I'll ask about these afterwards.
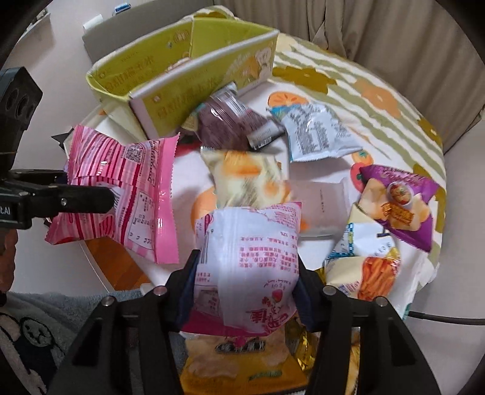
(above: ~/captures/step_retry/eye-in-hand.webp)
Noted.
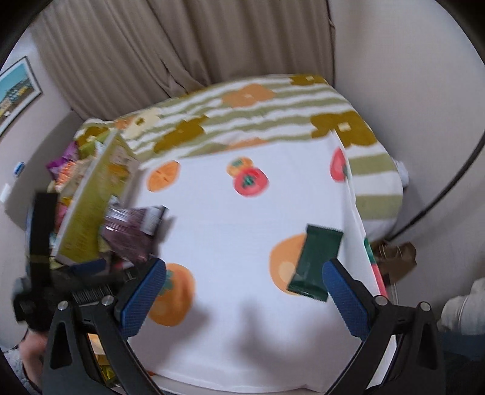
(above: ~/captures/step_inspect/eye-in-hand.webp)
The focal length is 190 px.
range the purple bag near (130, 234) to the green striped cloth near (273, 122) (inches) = 26.2
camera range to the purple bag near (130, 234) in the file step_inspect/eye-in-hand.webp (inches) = 9.3
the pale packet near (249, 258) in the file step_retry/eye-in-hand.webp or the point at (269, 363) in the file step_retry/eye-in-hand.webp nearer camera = pale packet near (249, 258) in the file step_retry/eye-in-hand.webp
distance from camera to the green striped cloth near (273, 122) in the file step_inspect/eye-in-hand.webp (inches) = 27.4
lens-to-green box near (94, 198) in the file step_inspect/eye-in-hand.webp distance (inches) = 9.6
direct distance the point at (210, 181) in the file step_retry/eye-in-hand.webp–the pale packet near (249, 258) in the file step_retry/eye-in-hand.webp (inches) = 6.6
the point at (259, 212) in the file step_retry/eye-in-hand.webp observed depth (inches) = 3.9
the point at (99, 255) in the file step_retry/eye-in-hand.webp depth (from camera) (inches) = 34.1
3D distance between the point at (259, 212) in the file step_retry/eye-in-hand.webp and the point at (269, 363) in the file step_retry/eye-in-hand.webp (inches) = 4.9
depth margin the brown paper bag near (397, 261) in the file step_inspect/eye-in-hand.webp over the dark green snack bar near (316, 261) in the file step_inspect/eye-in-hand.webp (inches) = 12.3
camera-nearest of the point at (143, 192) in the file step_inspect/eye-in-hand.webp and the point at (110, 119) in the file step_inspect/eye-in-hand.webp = point at (143, 192) in the file step_inspect/eye-in-hand.webp
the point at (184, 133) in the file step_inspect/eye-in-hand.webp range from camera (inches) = 30.6
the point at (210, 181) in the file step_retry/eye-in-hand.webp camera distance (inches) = 9.3
